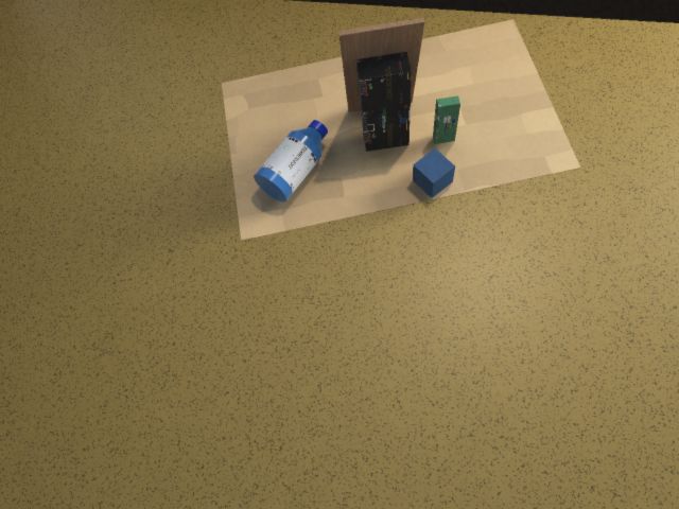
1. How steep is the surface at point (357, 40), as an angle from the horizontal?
74 deg
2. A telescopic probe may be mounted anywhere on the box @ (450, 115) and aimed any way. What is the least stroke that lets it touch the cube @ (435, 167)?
3.7 cm
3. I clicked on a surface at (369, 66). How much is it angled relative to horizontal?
0 deg
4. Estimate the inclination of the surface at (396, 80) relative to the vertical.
1 deg
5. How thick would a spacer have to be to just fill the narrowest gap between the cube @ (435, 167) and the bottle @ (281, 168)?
14.1 cm
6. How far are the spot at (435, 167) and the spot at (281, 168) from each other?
22.1 cm
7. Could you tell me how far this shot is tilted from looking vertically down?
25 deg
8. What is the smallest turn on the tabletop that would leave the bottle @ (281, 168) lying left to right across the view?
55 deg
